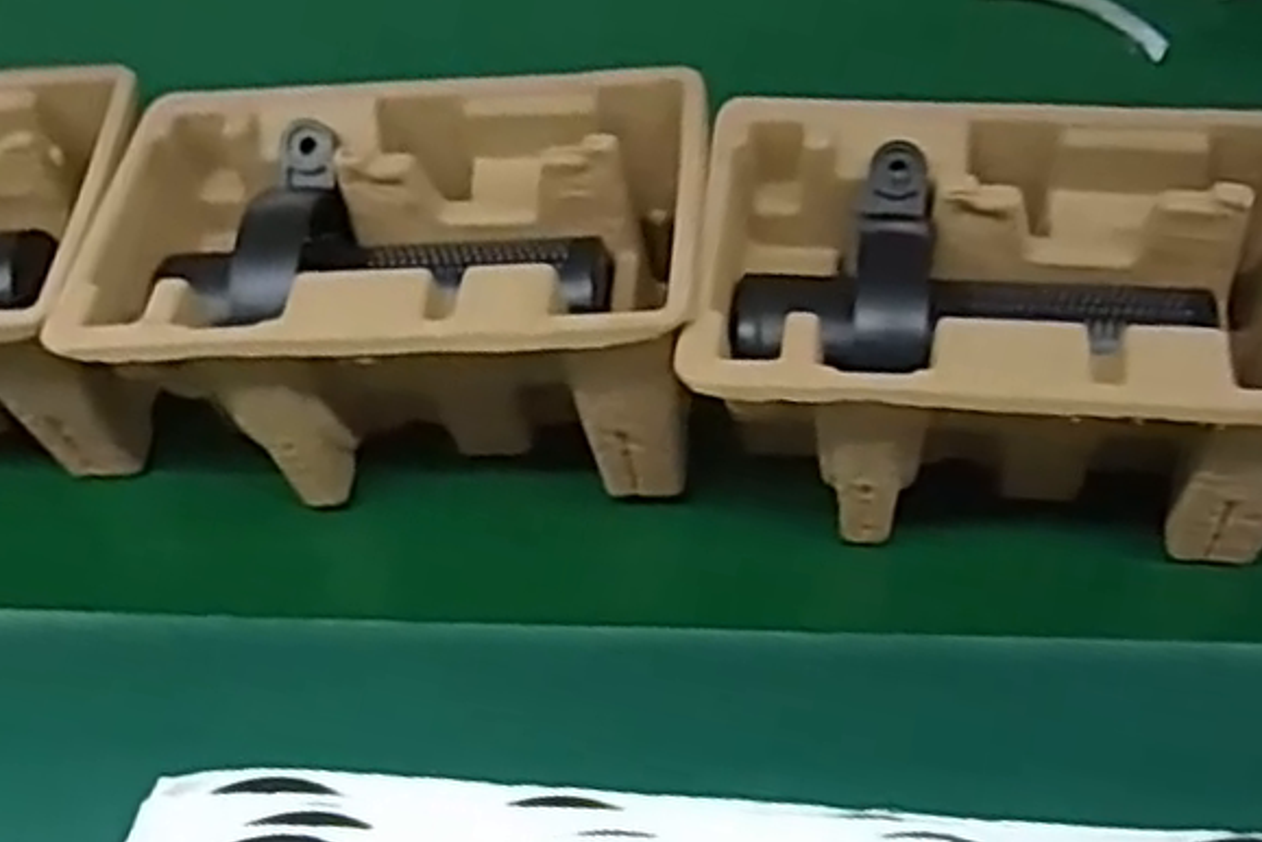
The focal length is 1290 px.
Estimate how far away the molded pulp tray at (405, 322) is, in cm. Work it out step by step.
Edge pixels: (48, 313), (691, 296)
Physical size ≈ 25.6 cm
Size in the image = sqrt((691 - 48)^2 + (313 - 296)^2) = 643 px
Distance = focal length * physical size / size in the image = 1290 * 25.6 / 643 = 51.4 cm
